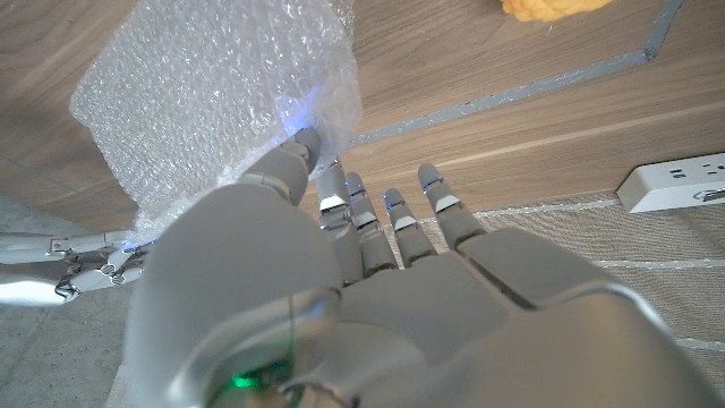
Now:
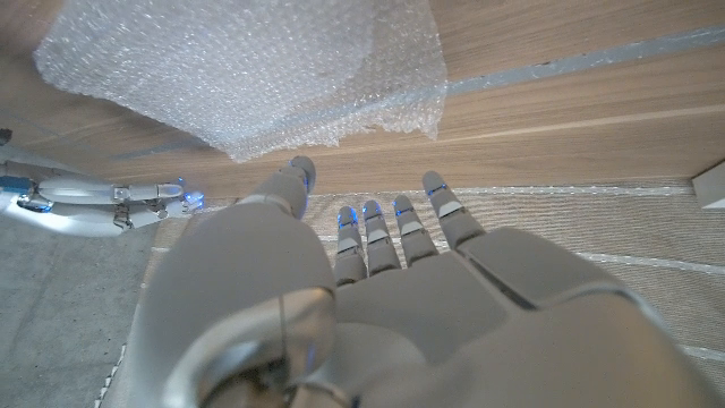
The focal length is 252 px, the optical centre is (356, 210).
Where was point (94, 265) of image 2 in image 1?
[81, 323]
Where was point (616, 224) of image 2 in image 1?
[567, 235]
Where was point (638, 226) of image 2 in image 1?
[584, 234]
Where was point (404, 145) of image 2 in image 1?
[378, 178]
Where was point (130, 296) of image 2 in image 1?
[113, 358]
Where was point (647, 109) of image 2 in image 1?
[553, 133]
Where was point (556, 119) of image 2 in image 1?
[491, 146]
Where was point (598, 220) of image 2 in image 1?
[552, 233]
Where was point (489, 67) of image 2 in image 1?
[429, 108]
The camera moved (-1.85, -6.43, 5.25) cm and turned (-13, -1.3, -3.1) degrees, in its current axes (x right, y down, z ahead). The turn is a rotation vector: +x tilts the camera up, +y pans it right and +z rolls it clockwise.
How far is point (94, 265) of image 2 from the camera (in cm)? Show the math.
In image 1: (81, 323)
Lens distortion: small, but non-square pixels can throw off triangulation
Estimated depth ~ 74.4 cm
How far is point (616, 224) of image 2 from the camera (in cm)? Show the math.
In image 1: (567, 235)
Lens distortion: small
Without the rotation = (567, 235) rotated by (13, 1.3, 3.1) degrees = (576, 189)
Disparity in x = 576 - 616 = -40 px
Pixels from centre = 576 - 356 = 220 px
Depth = (focal length * move right - pixels from centre * move ahead) / disparity = (252 * (-1.85) - 220 * 5.25) / (-40) = (-466.2 - 1155) / (-40) = -1621.2 / (-40) = 40.5 cm
